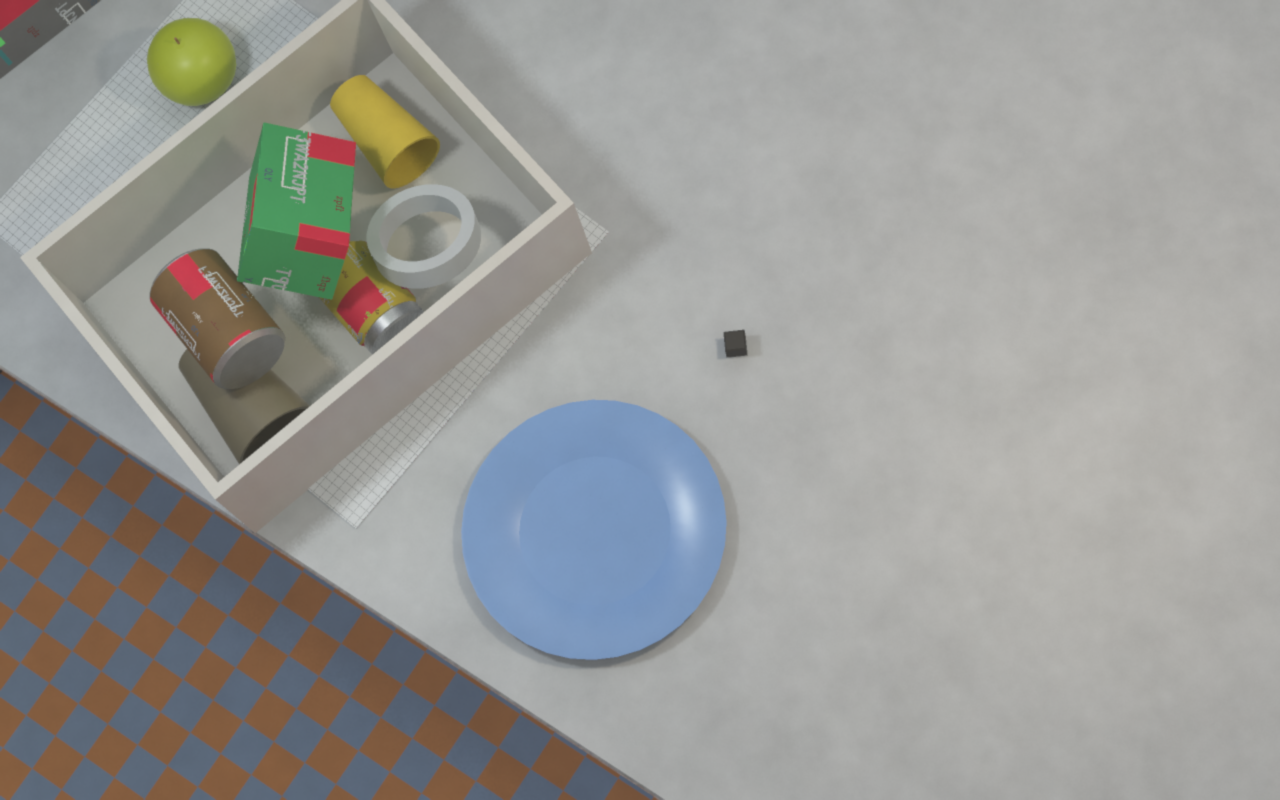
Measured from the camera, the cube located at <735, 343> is 1.9 m away.
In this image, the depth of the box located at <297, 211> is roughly 1.8 m.
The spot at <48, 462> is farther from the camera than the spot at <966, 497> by 0.9 m.
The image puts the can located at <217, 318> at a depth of 1.8 m.
